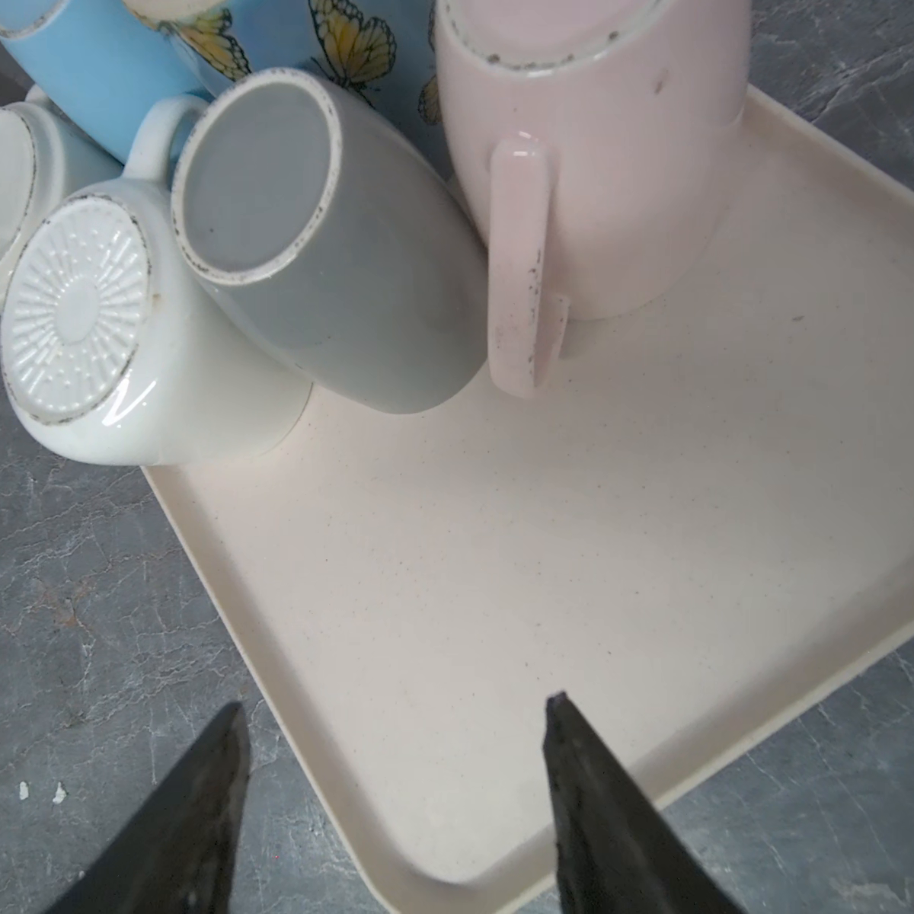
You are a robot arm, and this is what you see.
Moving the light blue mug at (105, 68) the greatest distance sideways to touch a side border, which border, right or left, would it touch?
Right.
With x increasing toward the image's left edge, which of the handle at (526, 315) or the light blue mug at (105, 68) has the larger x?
The light blue mug.
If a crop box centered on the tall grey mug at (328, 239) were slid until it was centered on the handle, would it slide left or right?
Right.
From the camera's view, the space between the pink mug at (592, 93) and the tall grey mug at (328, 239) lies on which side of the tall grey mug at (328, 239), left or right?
Right.
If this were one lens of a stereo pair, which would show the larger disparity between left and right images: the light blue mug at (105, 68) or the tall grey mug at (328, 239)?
The tall grey mug.
